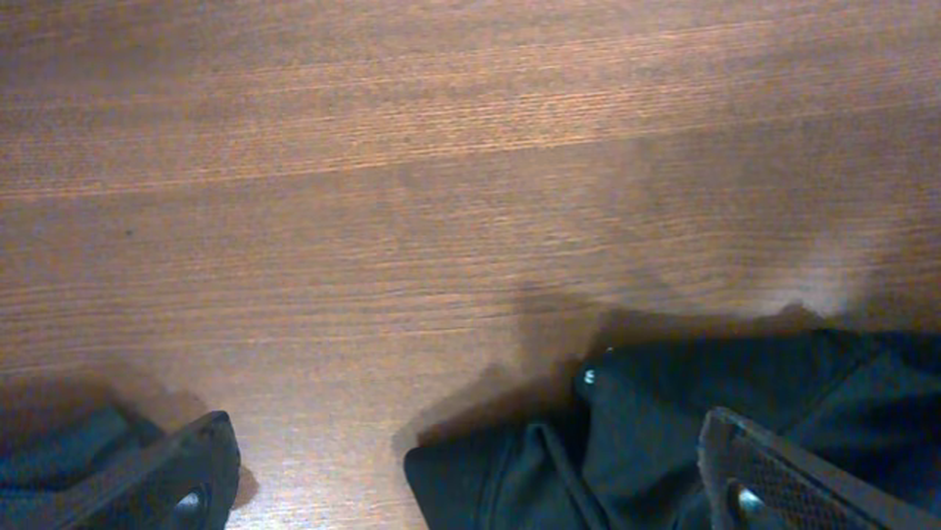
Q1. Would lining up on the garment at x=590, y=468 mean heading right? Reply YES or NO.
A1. YES

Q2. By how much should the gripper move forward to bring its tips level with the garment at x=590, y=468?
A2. 10.6 cm

